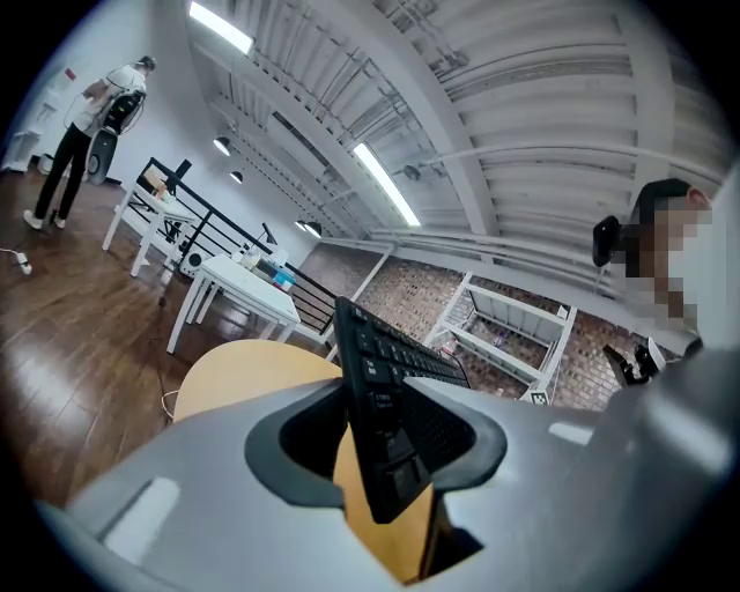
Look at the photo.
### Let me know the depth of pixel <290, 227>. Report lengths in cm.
About 533.5 cm.

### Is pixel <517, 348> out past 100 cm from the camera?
yes

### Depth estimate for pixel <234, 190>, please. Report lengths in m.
Approximately 4.134 m.

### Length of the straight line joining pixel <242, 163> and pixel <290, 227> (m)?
Best guess: 2.694 m.

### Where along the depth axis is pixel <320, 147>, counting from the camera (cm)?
About 224.0 cm.

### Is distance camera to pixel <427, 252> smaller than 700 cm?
yes

